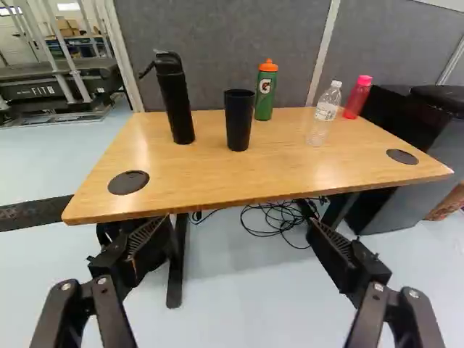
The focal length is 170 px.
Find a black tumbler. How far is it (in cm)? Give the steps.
Location: (239, 101)
Edges: (239, 89), (239, 151)
Apparent size = 151 - 89 = 62 px
Physical size ≈ 18.0 cm
Depth = focal length × physical size / apparent size = 170 × 18.0 / 62 = 49.4 cm
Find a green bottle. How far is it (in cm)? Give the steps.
Location: (266, 85)
Edges: (256, 88), (274, 90)
Apparent size = √((274 - 256)² + (90 - 88)²) = 18 px
Physical size ≈ 7.2 cm
Depth = focal length × physical size / apparent size = 170 × 7.2 / 18 = 68.0 cm
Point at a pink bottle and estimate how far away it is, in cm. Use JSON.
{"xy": [359, 92], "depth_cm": 72.5}
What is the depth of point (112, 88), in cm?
231.8
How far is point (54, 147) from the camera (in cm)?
188.8
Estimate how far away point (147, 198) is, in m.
0.398
